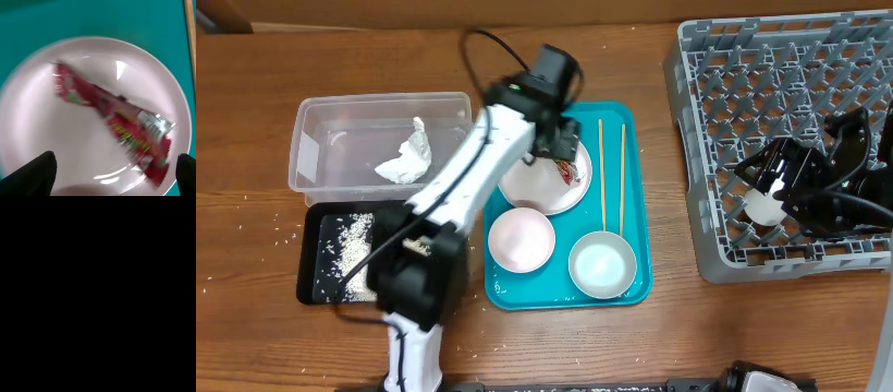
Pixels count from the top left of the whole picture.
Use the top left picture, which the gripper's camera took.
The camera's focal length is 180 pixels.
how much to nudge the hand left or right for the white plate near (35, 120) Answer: 81 millimetres left.
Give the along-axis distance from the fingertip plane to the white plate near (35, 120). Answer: About 79 millimetres.
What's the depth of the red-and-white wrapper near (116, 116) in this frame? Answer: About 150 millimetres.
